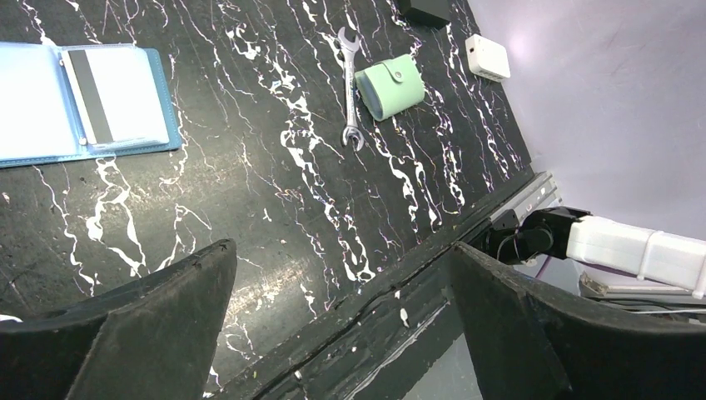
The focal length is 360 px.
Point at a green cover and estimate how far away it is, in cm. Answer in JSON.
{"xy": [390, 85], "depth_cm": 51.1}
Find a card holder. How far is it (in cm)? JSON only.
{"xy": [45, 135], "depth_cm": 29.5}
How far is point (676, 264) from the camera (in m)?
0.392
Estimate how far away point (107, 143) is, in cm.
31.5
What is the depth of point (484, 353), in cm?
11.0
